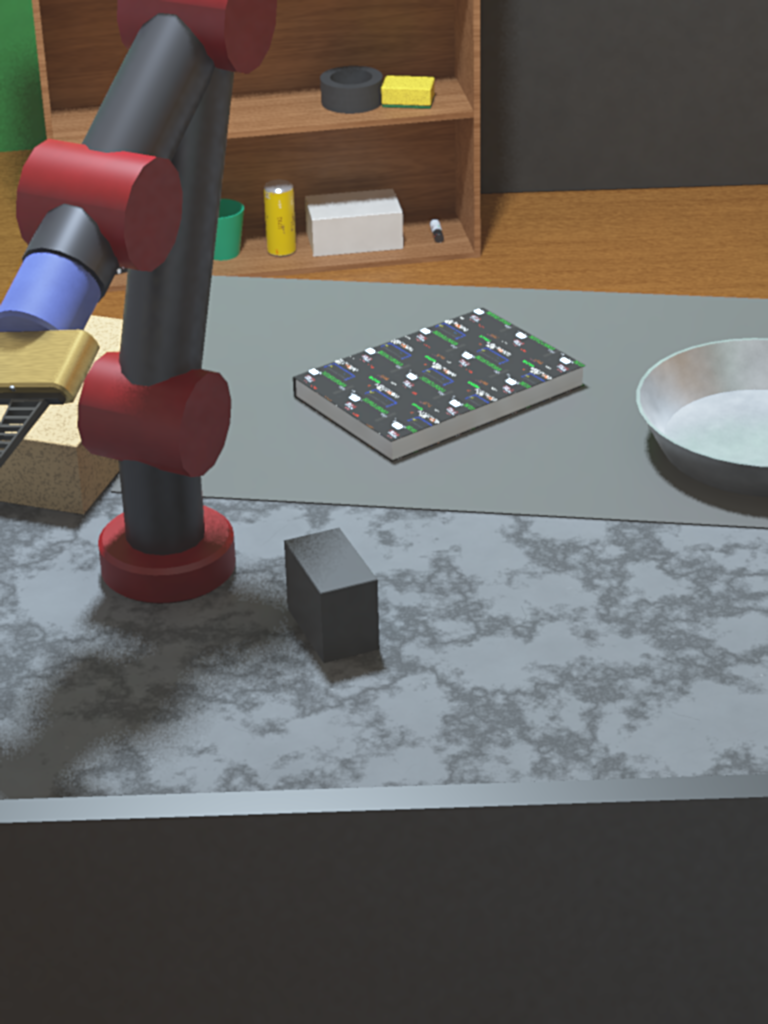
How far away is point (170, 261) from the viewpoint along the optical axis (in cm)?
178.4

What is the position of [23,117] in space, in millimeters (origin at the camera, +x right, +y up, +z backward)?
(-736, 805, -4629)

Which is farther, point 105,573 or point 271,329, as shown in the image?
point 271,329

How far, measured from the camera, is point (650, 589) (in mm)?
1881

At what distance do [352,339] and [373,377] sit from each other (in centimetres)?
12.5

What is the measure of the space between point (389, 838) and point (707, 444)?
2.911 ft

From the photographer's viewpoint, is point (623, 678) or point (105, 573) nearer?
point (623, 678)

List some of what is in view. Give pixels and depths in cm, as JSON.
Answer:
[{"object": "block", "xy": [332, 595], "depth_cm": 177.2}]

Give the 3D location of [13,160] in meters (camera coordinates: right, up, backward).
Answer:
(-0.755, 0.716, -4.622)

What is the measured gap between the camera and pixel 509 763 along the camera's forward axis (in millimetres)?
1689

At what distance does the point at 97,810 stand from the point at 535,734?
0.533 meters

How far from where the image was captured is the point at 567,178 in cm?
440.7

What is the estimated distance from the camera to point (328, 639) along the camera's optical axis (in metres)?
1.792

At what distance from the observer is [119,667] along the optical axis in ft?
5.922

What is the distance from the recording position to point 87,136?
1.717 m

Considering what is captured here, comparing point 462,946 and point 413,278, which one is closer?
point 462,946

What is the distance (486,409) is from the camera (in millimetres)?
2111

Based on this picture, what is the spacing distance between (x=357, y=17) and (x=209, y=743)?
2.608 meters
